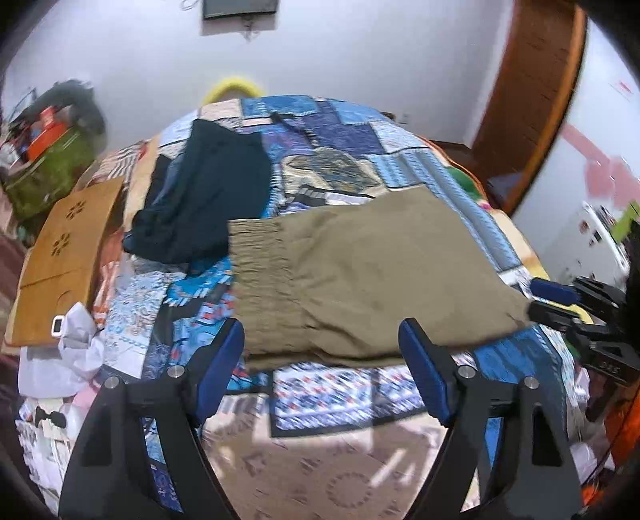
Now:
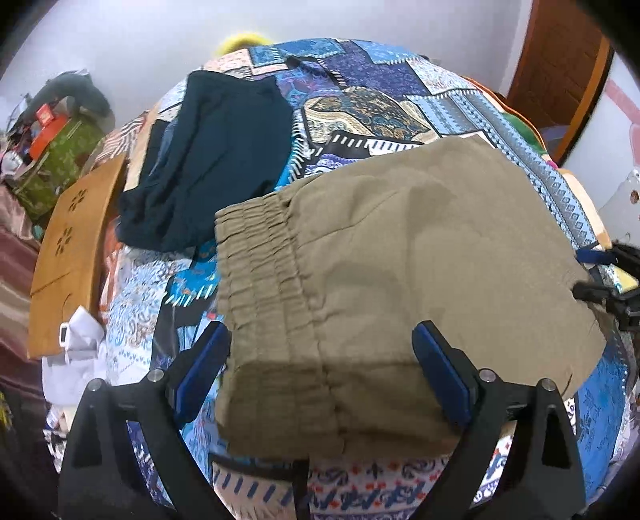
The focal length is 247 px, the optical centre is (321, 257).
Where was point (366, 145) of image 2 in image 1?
[326, 197]
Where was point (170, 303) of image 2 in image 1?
[168, 303]
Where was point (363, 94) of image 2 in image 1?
[329, 154]
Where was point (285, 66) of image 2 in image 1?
[269, 121]
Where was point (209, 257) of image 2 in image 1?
[199, 273]
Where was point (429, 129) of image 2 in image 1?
[379, 183]
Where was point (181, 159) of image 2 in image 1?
[185, 192]
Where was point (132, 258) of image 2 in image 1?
[134, 267]
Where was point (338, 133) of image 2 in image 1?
[305, 187]
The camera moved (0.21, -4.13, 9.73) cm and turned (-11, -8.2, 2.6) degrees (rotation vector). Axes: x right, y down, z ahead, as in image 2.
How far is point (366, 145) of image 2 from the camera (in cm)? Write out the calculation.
In image 1: (326, 197)
Lens distortion: too large to triangulate
Depth by eye ≈ 27.5 cm
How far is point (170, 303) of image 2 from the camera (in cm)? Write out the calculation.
In image 1: (168, 303)
Lens distortion: too large to triangulate
Depth by eye ≈ 25.3 cm
